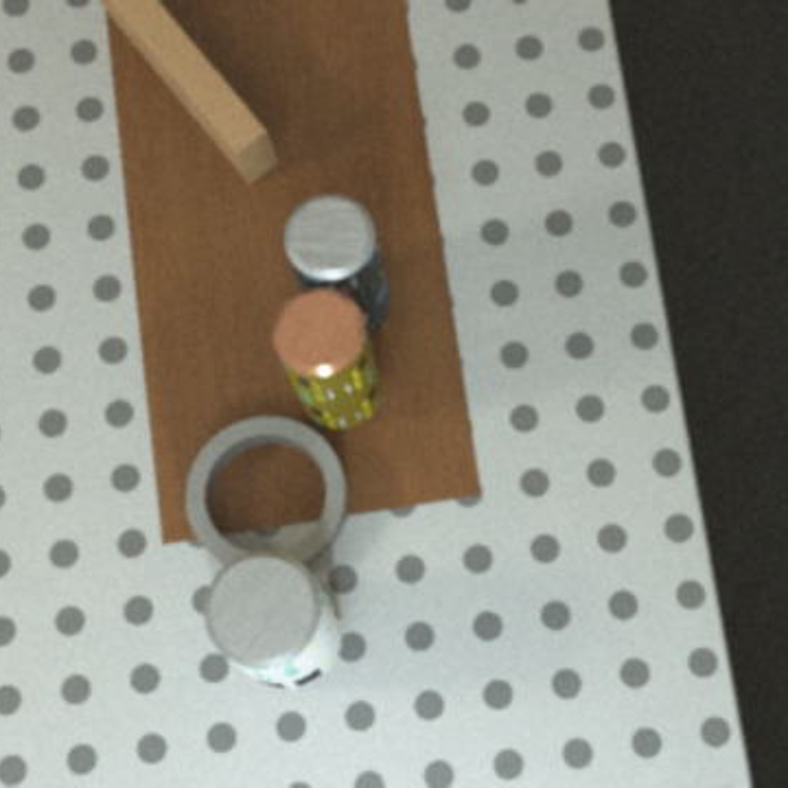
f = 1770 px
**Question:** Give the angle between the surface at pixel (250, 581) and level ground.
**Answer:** 0°

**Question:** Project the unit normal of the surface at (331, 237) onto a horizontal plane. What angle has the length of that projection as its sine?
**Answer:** 0°

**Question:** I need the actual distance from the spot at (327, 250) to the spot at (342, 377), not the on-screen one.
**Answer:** 74 mm

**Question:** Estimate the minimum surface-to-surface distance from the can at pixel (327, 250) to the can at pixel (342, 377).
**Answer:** 5 mm

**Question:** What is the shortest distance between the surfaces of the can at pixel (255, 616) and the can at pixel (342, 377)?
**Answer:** 101 mm

